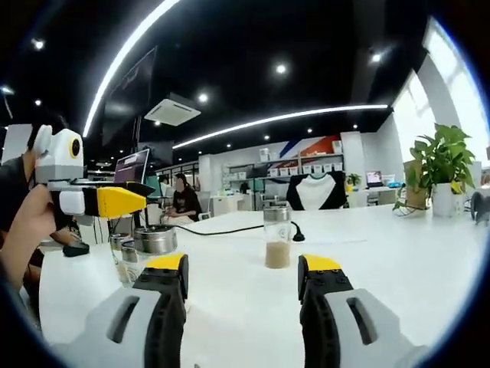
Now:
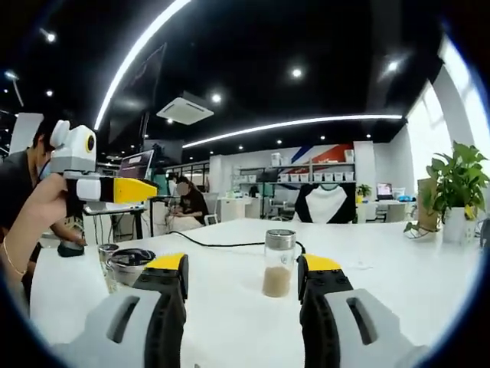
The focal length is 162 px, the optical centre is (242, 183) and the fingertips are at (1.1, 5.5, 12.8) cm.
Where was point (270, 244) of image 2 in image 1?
[267, 217]
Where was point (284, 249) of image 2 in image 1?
[281, 221]
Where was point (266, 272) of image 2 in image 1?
[266, 247]
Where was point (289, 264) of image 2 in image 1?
[286, 238]
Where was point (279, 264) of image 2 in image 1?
[278, 238]
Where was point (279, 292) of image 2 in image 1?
[280, 264]
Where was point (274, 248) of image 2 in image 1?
[271, 220]
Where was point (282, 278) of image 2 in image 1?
[282, 251]
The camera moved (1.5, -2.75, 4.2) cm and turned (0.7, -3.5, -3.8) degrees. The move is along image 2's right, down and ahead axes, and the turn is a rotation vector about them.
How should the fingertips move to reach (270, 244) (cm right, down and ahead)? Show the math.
In image 1: (267, 217)
Lens distortion: too large to triangulate
Depth ~ 25.3 cm
Right of the camera ~ 4.7 cm
Down from the camera ~ 10.0 cm
Offset = (right, down, depth) - fingertips = (4.7, 10.0, 25.3) - (1.1, 5.5, 12.8) = (3.6, 4.5, 12.5) cm
Between the fingers? no
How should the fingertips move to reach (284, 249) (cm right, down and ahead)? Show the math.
In image 1: (281, 221)
Lens distortion: too large to triangulate
Depth ~ 24.2 cm
Right of the camera ~ 6.9 cm
Down from the camera ~ 10.7 cm
Offset = (right, down, depth) - fingertips = (6.9, 10.7, 24.2) - (1.1, 5.5, 12.8) = (5.8, 5.2, 11.4) cm
Between the fingers? no
